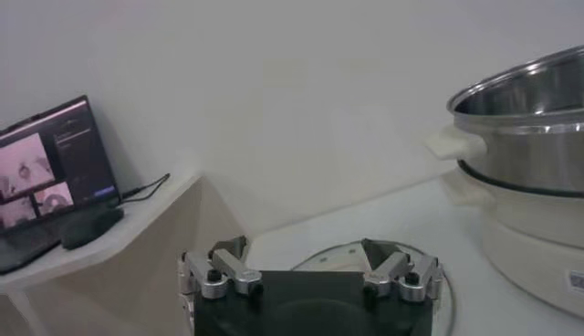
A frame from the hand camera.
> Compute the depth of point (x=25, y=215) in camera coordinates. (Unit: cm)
70.2 centimeters.
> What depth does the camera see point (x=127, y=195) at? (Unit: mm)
692 millimeters.
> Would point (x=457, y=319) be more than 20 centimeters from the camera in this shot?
Yes.
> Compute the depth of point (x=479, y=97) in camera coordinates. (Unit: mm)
400 millimeters.
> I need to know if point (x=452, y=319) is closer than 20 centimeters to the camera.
No.
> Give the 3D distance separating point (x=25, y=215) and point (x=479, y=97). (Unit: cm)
95.7 centimeters.
